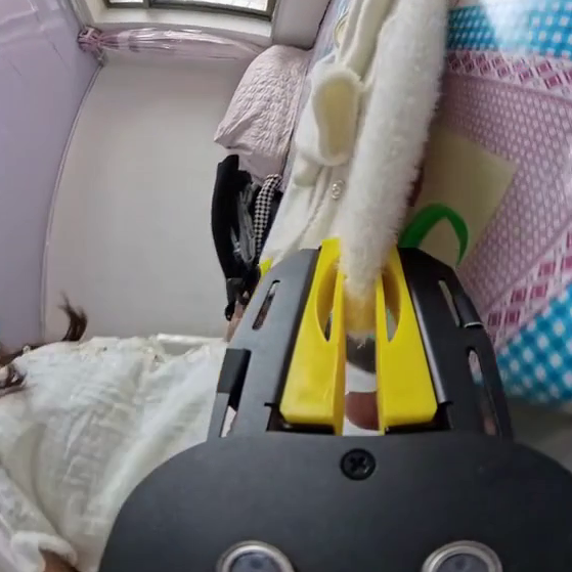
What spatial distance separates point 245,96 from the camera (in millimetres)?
1995

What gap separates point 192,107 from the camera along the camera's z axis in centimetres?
242.2

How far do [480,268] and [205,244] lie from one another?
2.676m

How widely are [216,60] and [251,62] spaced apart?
36.2cm

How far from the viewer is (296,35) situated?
1.832 metres

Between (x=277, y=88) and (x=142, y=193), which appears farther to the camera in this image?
(x=142, y=193)

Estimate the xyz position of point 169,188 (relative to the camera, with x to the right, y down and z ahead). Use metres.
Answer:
(-1.118, -0.848, 2.556)

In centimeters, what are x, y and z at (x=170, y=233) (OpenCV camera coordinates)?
(-108.5, -44.6, 262.0)

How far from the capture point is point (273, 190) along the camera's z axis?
124.3cm

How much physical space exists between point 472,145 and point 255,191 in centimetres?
120.7

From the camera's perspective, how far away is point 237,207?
49.96 inches

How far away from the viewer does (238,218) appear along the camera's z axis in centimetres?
127.8

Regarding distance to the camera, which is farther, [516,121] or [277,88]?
[277,88]

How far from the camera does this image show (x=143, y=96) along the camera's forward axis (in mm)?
2370

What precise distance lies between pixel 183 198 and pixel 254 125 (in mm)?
974

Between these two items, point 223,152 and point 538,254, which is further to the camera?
point 223,152

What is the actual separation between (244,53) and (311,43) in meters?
0.611

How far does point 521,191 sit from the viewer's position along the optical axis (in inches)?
4.43

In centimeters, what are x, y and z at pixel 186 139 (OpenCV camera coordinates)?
(-99.4, -130.4, 248.0)

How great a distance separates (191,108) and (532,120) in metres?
2.993

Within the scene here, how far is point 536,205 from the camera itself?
104 millimetres
